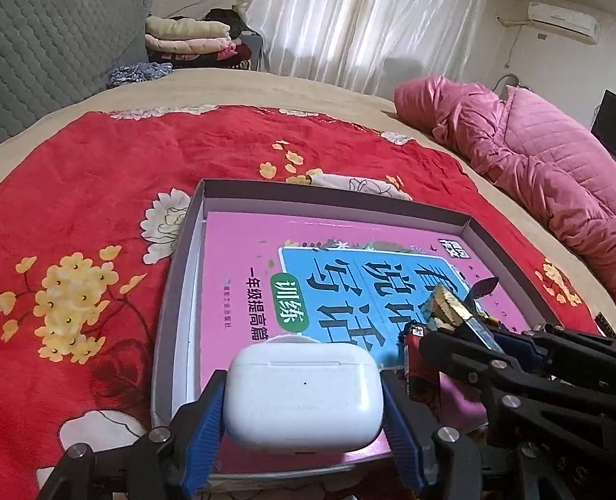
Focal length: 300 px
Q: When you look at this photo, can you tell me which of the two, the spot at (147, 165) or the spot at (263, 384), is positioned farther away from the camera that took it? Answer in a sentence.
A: The more distant is the spot at (147, 165).
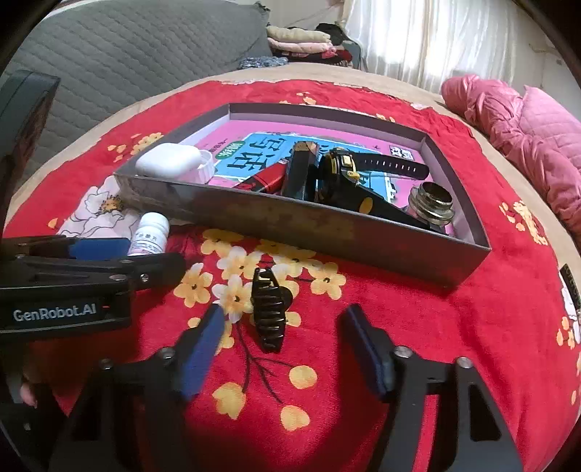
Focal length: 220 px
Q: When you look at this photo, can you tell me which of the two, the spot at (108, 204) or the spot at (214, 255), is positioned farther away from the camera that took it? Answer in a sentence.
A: The more distant is the spot at (108, 204).
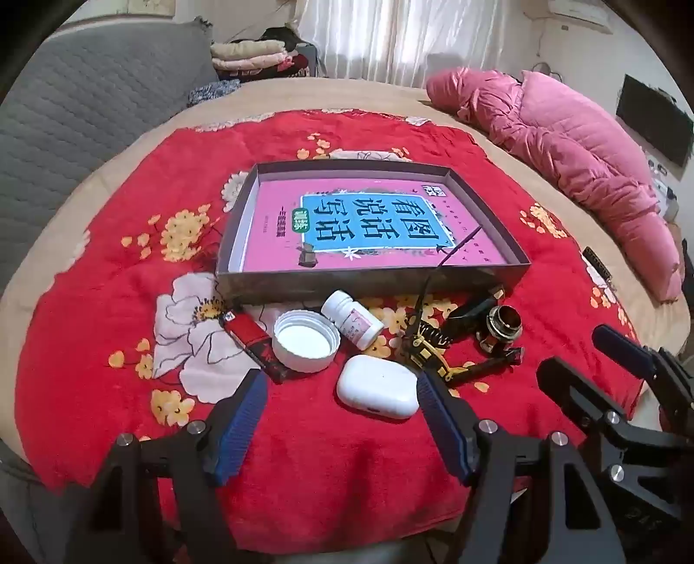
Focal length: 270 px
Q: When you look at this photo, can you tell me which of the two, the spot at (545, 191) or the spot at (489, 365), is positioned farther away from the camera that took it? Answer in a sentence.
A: The more distant is the spot at (545, 191).
